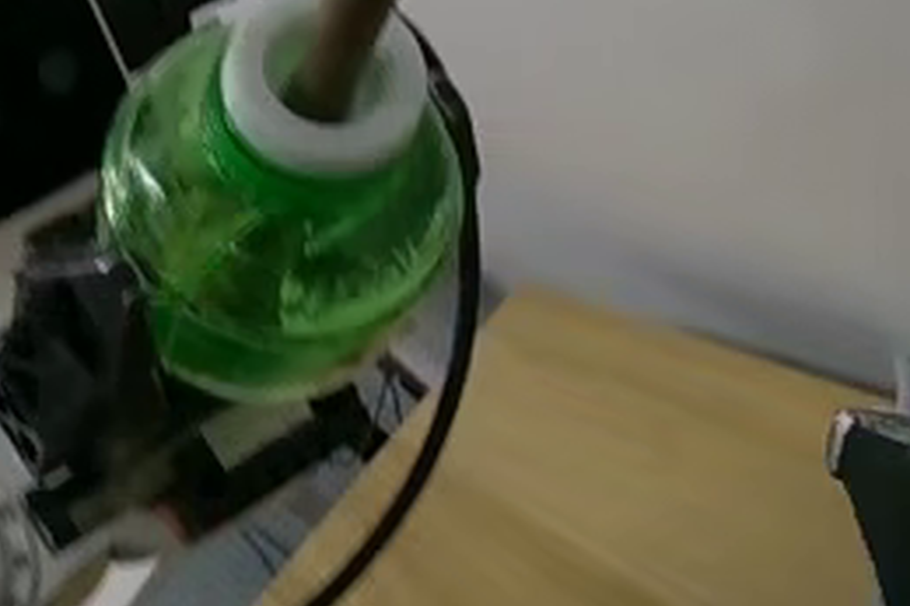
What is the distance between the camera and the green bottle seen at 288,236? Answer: Roughly 14.3 cm.
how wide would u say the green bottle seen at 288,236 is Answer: About 3.8 cm, judging by the image.
